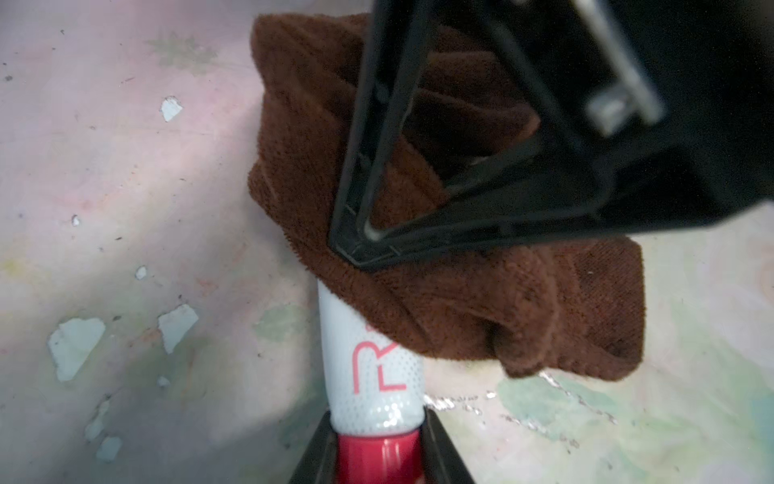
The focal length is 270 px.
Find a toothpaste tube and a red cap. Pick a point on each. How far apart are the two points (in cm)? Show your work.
Toothpaste tube: pixel (375, 377), depth ≈ 7.5 cm
Red cap: pixel (375, 459), depth ≈ 6.8 cm
Offset across the image ≈ 1.6 cm
Depth offset = 7.5 − 6.8 = 0.7 cm
Straight-line distance = √(offset across the image² + depth offset²) = √(1.6² + 0.7²) = 1.7 cm
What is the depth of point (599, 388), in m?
0.106
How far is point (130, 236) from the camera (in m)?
0.109
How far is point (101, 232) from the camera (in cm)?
10.8
